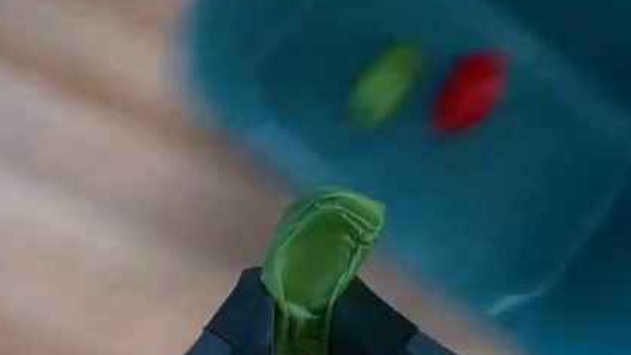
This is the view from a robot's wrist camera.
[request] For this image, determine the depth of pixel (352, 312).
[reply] roughly 8 cm
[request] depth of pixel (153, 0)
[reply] roughly 23 cm
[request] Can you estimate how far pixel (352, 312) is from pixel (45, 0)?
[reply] roughly 22 cm
